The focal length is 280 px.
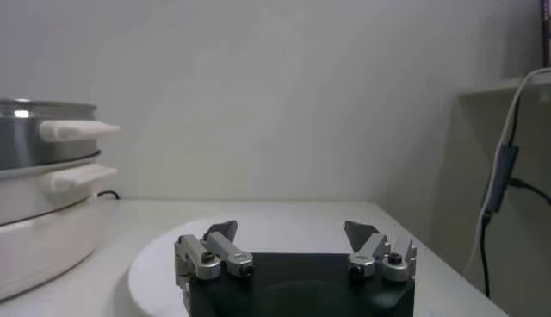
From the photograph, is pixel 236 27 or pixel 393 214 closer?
pixel 236 27

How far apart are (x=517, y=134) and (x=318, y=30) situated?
0.53 m

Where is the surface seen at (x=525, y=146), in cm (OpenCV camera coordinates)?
(59.0, -3.3, 66.7)

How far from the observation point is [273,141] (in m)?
0.68

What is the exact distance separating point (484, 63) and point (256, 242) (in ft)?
2.19

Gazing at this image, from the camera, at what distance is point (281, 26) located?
0.64m

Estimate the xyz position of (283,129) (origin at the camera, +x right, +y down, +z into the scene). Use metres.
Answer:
(0.012, -0.072, 0.675)

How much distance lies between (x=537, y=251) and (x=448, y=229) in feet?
0.75

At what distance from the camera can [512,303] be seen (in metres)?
0.74

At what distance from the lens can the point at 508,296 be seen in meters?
0.74

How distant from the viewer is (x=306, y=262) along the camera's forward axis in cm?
15.9

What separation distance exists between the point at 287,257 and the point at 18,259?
32.8 cm

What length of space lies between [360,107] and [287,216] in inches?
12.26

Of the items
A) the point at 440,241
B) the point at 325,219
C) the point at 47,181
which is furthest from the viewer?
the point at 440,241

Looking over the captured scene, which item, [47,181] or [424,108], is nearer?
[47,181]

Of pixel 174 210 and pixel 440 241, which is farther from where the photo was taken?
pixel 440 241

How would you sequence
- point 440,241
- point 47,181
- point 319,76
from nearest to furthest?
point 47,181, point 319,76, point 440,241

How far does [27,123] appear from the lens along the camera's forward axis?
30.3 centimetres

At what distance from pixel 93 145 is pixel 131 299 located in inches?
8.79

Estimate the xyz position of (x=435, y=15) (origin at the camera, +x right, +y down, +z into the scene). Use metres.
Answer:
(0.359, -0.330, 0.641)

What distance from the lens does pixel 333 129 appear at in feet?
2.22

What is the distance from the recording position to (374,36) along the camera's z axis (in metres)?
0.65

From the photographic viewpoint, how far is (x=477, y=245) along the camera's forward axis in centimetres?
49.7
